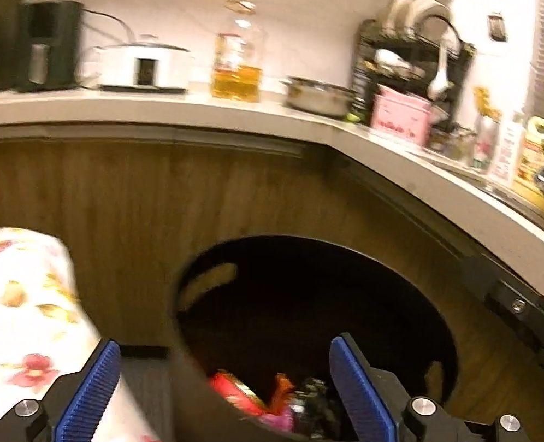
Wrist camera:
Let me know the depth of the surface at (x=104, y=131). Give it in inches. 24.2
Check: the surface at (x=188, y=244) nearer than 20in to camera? No
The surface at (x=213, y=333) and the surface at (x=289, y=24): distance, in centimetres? 119.7
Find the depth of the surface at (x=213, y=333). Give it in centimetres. 31.1
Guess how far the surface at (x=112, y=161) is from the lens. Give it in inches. 25.3
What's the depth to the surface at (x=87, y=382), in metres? 0.073
